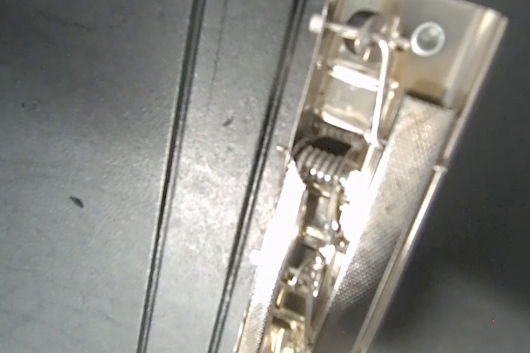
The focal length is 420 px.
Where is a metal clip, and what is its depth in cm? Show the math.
Location: (405, 49)
Edge pixels: (283, 171), (419, 228)
Span in the image = sqrt((419 - 283)**2 + (228 - 171)**2) = 147 px
Actual span ~ 2.9 cm
Depth = focal length * actual span / span in the image = 420 * 2.9 / 147 = 8.3 cm
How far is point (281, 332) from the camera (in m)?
0.096
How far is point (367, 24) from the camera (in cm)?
7.7
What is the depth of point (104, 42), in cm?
9.4
